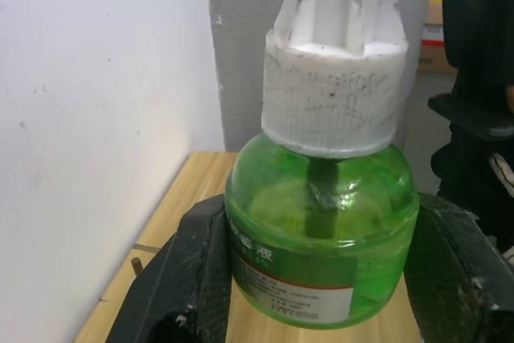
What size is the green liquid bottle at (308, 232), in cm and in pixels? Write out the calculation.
Real size ~ 3.6 cm
Edge pixels: (230, 226), (409, 242)
Size in pixels = sqrt((409 - 230)**2 + (242 - 226)**2) = 180 px
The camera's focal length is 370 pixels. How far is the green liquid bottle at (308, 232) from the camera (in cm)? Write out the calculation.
Distance from the camera = focal length * real size / size in pixels = 370 * 3.6 / 180 = 7.4 cm
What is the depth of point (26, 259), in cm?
26.3
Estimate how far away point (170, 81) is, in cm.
50.2
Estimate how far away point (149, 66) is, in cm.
44.0
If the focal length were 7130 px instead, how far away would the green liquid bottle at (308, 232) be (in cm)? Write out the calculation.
Distance from the camera = focal length * real size / size in pixels = 7130 * 3.6 / 180 = 142.6 cm
